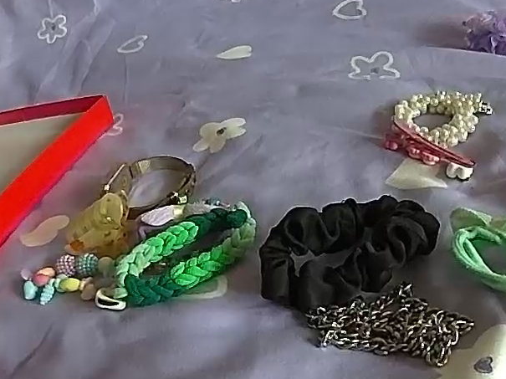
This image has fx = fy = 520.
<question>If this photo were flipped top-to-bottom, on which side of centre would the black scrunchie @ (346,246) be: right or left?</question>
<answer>right</answer>
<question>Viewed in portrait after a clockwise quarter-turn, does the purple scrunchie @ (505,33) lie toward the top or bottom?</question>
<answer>bottom</answer>
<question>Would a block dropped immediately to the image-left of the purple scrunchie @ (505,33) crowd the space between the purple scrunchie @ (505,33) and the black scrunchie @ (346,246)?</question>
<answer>yes</answer>
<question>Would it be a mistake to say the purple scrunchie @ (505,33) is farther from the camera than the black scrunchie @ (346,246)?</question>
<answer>no</answer>
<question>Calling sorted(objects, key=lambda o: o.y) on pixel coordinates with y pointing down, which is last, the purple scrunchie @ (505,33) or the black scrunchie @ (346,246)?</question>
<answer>the black scrunchie</answer>
